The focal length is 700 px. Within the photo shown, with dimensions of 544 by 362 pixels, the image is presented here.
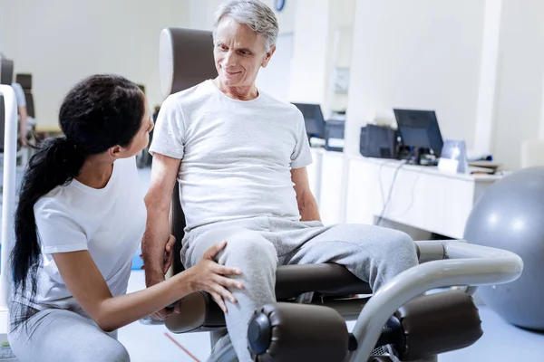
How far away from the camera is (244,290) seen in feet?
4.57

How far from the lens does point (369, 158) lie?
4.40 meters

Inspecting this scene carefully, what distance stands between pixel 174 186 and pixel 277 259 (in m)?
0.45

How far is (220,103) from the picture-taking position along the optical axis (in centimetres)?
189

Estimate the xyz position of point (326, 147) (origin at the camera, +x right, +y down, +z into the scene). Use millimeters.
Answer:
(372, -230, 4762)

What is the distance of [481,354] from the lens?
2766 millimetres

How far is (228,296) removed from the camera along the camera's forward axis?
1396 mm

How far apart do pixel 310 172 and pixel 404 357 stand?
3.55 metres

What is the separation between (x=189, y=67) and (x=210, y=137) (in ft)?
1.04

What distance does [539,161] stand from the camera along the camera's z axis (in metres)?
3.92

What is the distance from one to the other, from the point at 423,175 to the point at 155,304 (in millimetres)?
2726

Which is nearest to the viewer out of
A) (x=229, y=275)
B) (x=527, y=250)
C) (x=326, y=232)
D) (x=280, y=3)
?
(x=229, y=275)

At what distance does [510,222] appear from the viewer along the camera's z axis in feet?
9.88

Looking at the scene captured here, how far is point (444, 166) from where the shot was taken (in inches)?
151

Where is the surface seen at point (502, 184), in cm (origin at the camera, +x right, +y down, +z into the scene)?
(104, 1, 317)

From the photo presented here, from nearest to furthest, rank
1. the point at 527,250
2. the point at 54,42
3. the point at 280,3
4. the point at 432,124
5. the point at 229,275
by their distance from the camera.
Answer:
the point at 229,275
the point at 527,250
the point at 432,124
the point at 280,3
the point at 54,42

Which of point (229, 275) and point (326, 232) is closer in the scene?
point (229, 275)

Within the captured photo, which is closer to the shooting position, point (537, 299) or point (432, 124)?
point (537, 299)

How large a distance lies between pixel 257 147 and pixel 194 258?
0.37 meters

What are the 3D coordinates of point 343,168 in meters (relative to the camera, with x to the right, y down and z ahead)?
(0.46, -0.08, 4.59)

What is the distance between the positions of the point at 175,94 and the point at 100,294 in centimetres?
67

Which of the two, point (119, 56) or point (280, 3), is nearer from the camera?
point (280, 3)

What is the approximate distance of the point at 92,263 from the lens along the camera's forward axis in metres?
1.43
